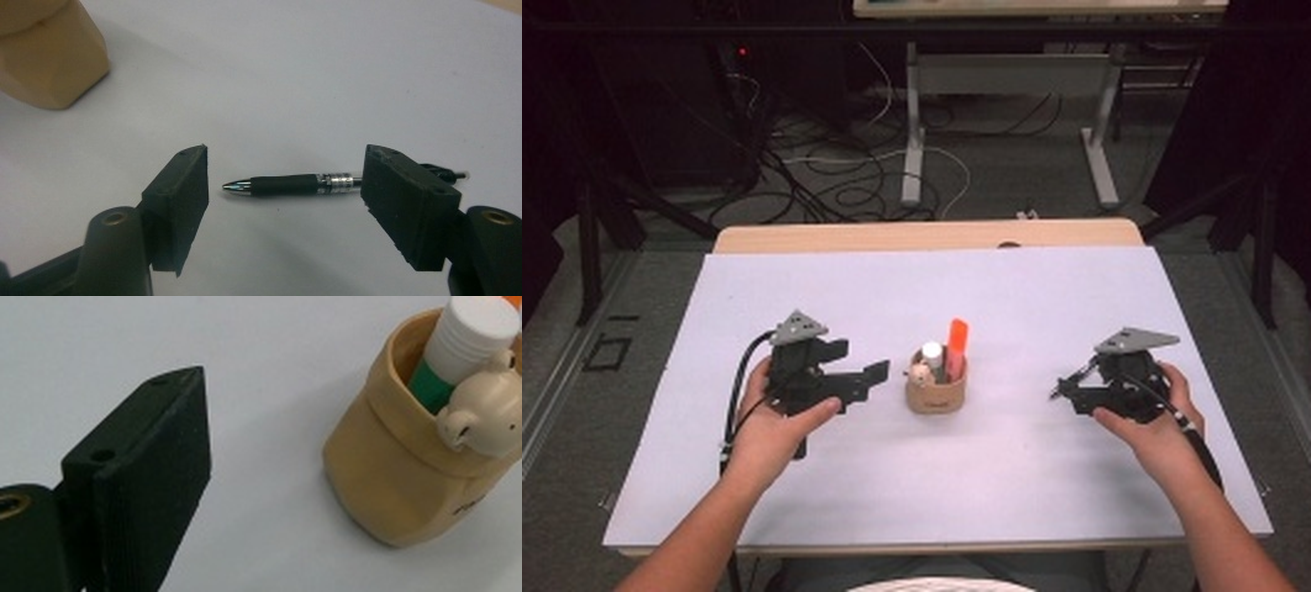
The camera sees the cup at (407, 473) at a depth of 181 mm.
Judging by eye, the white-capped green stick at (470, 333) is 148 mm from the camera.
Comparing the spot at (430, 479) and the spot at (23, 500), the more distant object is the spot at (430, 479).
The depth of the spot at (496, 308) is 153 mm.
Of the spot at (102, 342) and the spot at (387, 349), the more remote from the camera is the spot at (102, 342).
